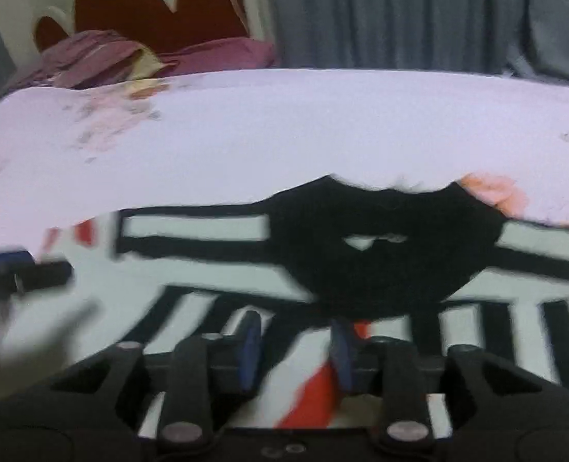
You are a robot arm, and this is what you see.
Could you work out the distance between the small white garment near <223, 274> and the spot at pixel <191, 13> in cm? Straight-line distance, the small white garment near <223, 274> to the spot at pixel <191, 13>: 160.7 centimeters.
Could you work out the distance between the spot at pixel <434, 42> and the spot at pixel <300, 96> in cm? Straight-line distance, the spot at pixel <434, 42> to the spot at pixel <300, 96>: 117.5 centimeters.
Could you work out the distance between the spot at pixel <263, 210> and the spot at pixel <22, 96> in cm? Straight-line distance, the spot at pixel <263, 210> to the spot at pixel <22, 96>: 66.1 centimeters.
Could you work out the distance between the spot at pixel <497, 190> and the spot at pixel <480, 109> in cm? Straight-line distance, the spot at pixel <497, 190> to the spot at pixel <480, 109>: 12.4 centimeters.
Tell me the distance from the camera to the small white garment near <223, 274>. Use cm. Relative to the camera, the small white garment near <223, 274> sits at a depth of 24.0 centimeters.
How far does the spot at pixel <263, 210> lie from the point of view of this shot in cm? Relative to the camera, the spot at pixel <263, 210> sits at a depth of 27.3 centimeters.
